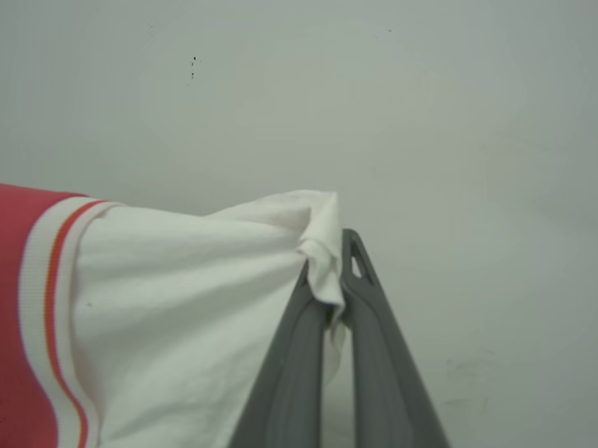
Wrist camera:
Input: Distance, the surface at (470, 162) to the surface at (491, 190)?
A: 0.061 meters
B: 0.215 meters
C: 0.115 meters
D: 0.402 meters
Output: A
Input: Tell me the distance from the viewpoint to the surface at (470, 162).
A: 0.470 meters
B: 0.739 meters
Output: A
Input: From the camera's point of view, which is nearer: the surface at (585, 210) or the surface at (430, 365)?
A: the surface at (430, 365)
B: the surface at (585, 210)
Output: B
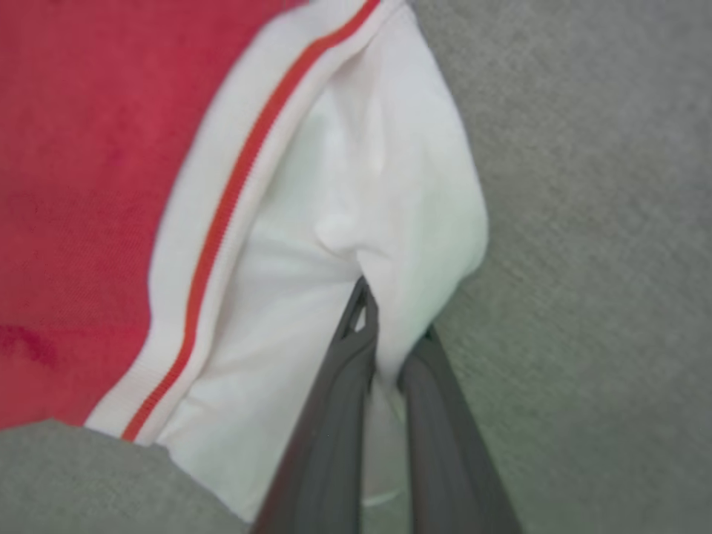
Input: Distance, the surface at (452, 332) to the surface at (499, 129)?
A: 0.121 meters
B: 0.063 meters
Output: B
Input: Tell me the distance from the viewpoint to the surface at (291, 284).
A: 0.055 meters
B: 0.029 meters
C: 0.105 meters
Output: C
